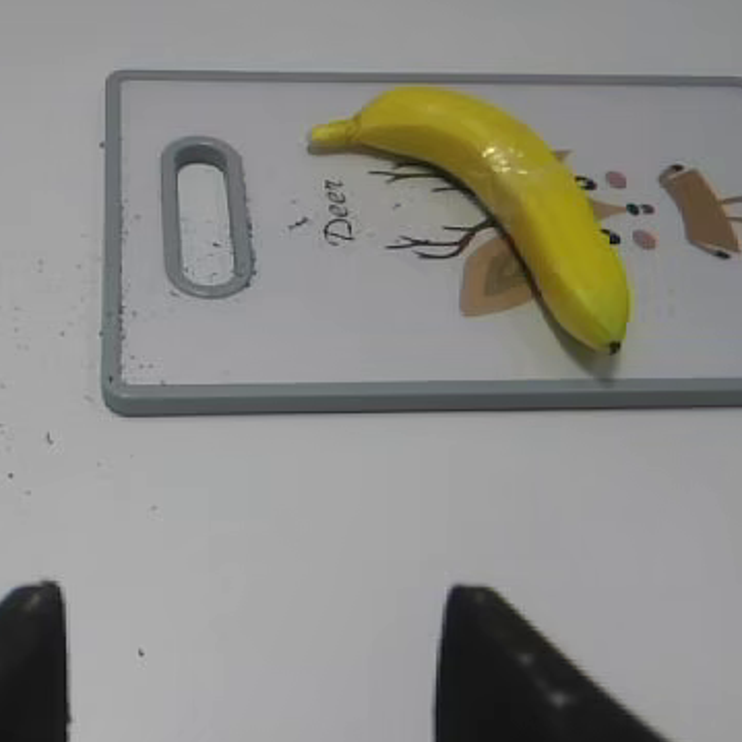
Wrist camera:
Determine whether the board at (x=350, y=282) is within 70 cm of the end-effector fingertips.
Yes
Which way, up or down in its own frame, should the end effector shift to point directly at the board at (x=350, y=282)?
Down
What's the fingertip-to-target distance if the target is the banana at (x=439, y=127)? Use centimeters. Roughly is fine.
41 cm
